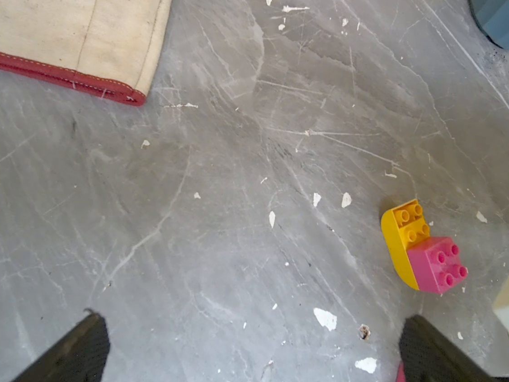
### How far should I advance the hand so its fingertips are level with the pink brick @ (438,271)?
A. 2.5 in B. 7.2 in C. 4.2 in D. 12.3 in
C

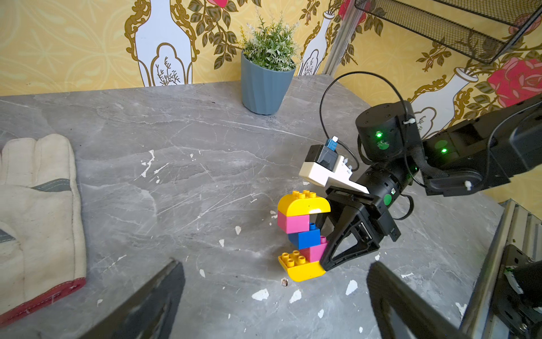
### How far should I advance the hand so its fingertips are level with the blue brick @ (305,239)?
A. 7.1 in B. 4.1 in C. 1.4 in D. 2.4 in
B

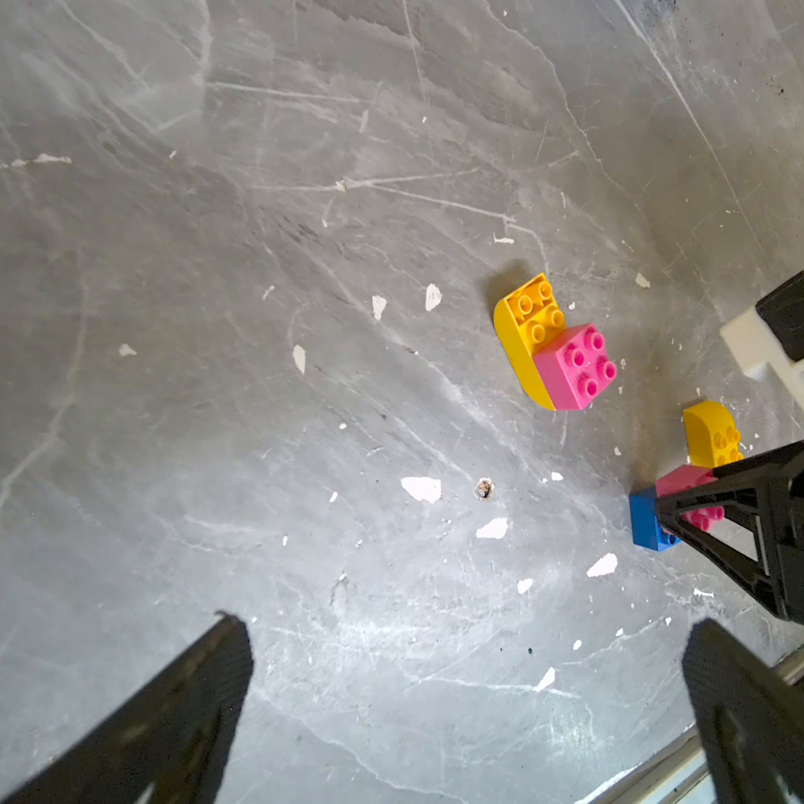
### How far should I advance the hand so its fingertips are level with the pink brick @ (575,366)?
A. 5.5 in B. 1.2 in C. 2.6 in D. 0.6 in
A

